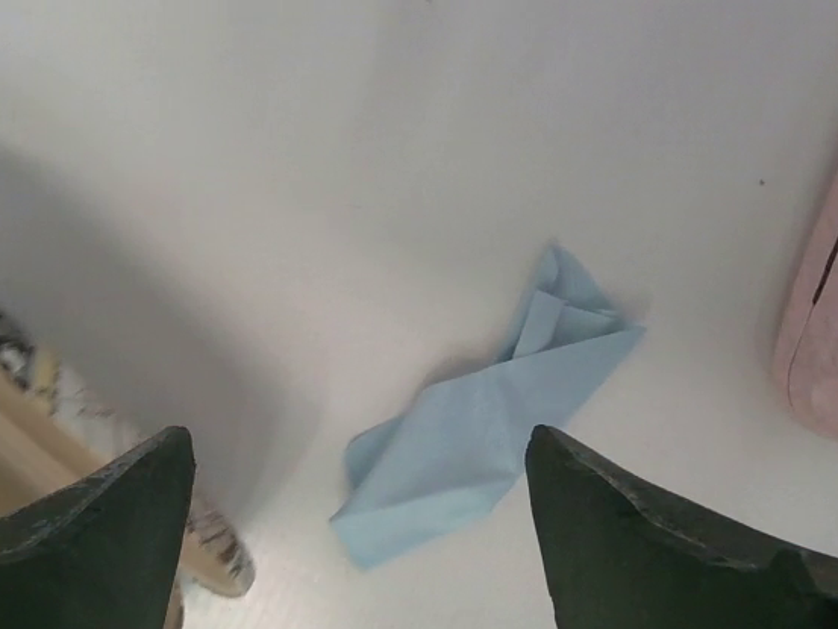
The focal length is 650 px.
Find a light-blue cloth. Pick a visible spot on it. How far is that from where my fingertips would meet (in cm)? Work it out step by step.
Where the fingertips would meet: at (359, 439), depth ~ 14.9 cm
Light-blue cloth: at (431, 463), depth ~ 22.2 cm
Forward = object depth - fingertip depth = 22.2 - 14.9 = 7.3 cm
Right of the fingertips ~ 2.3 cm
Down from the fingertips ~ 1.6 cm
Distance = sqrt(forward**2 + right**2 + down**2) = sqrt(7.3**2 + 2.3**2 + 1.6**2) = 7.8 cm
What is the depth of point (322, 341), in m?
0.230
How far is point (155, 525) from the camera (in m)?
0.119
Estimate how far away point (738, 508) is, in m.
0.252
